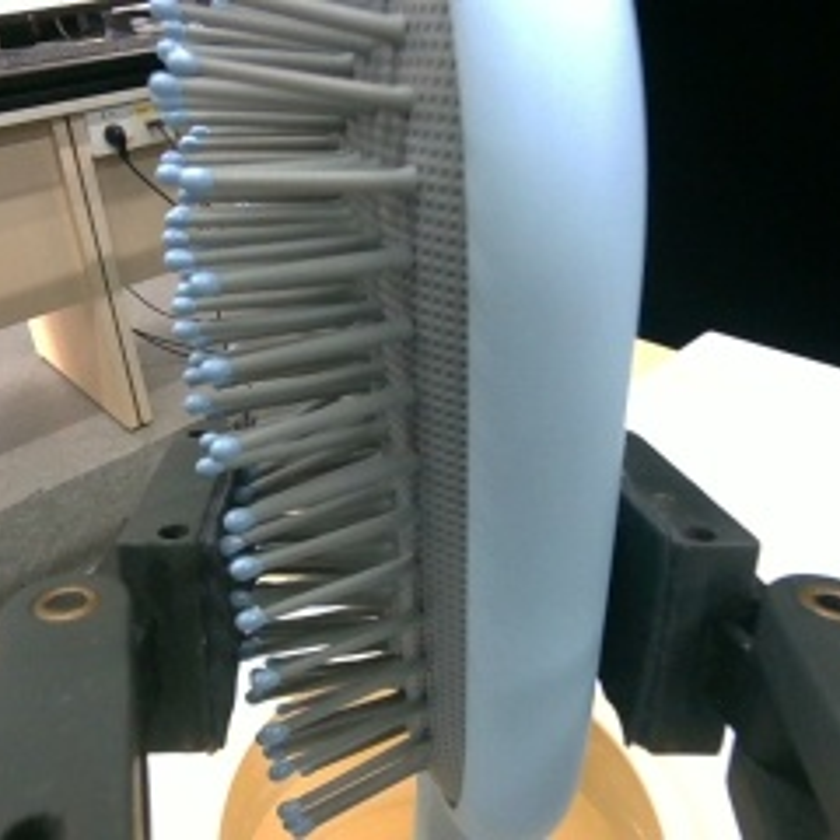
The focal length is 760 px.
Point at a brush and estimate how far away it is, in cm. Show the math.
Location: (404, 166)
Edges: (204, 420), (621, 420)
Apparent size = 621 - 204 = 417 px
Physical size ≈ 4.1 cm
Depth = focal length * physical size / apparent size = 760 * 4.1 / 417 = 7.5 cm
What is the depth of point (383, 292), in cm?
7.6
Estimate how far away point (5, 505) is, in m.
1.518
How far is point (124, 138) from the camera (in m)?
1.433
